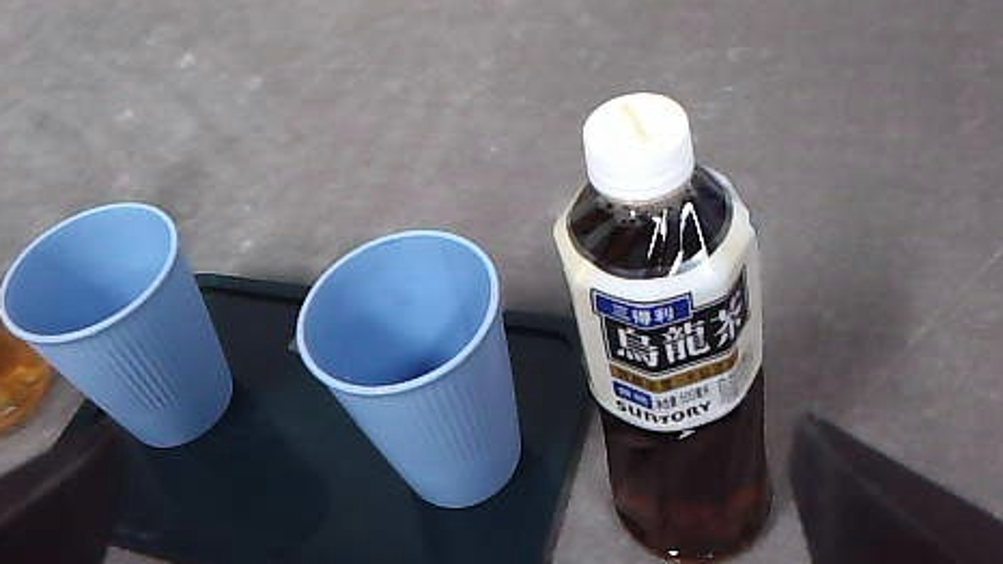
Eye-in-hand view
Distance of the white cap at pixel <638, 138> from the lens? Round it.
Maybe 28 centimeters.
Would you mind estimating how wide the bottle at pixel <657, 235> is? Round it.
6 centimeters, roughly.
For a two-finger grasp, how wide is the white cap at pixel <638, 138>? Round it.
Best guess: 3 centimeters.
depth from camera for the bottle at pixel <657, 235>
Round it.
About 28 centimeters.
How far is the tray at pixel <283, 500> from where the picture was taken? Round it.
45 centimeters or so.
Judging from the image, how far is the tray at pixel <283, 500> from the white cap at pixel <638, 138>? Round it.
I'd say 27 centimeters.
